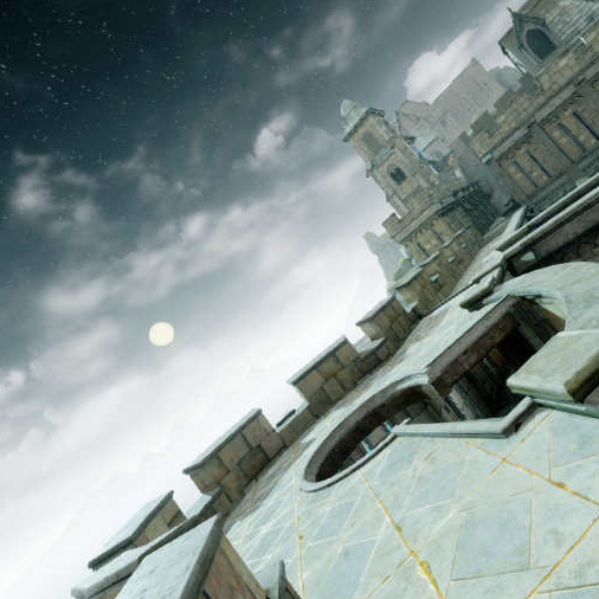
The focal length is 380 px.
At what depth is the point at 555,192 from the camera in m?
23.5

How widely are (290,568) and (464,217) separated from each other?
32.7 meters

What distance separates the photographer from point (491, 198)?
41802 millimetres

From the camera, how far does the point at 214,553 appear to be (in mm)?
2902

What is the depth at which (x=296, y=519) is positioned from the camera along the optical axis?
6.32 metres

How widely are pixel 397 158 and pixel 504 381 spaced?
40843mm

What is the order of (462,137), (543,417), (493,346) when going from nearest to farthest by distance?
1. (543,417)
2. (493,346)
3. (462,137)

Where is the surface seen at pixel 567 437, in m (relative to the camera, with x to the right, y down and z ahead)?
(2.42, 1.23, 3.28)

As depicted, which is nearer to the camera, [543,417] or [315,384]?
[543,417]

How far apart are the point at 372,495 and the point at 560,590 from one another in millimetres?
3004

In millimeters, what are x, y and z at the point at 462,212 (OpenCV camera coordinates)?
(14734, -7874, 32516)

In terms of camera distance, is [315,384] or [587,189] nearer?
[315,384]

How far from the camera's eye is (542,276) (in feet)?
24.6

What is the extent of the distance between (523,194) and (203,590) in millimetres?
28722

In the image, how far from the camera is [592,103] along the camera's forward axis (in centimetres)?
2094

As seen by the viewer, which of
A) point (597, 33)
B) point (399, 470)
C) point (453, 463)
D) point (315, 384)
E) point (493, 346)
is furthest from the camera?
point (597, 33)

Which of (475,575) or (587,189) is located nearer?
(475,575)

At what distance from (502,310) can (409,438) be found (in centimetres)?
427

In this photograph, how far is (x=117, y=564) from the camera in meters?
4.61

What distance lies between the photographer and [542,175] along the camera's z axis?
23776mm

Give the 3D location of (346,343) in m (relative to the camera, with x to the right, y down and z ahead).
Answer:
(1.59, 1.40, 12.29)

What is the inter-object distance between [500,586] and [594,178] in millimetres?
15430

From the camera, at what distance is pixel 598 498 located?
2.56m
